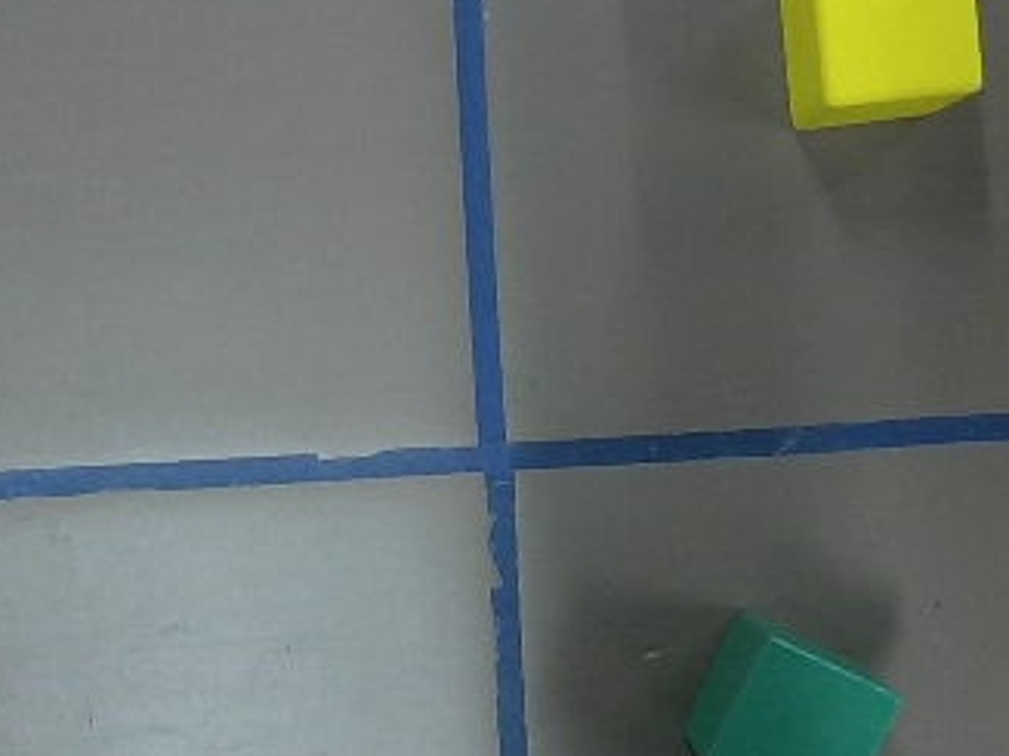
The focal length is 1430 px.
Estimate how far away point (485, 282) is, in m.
0.50
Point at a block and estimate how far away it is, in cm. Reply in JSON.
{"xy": [880, 23], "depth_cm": 44.1}
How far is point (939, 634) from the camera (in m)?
0.51
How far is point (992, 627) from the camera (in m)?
0.51
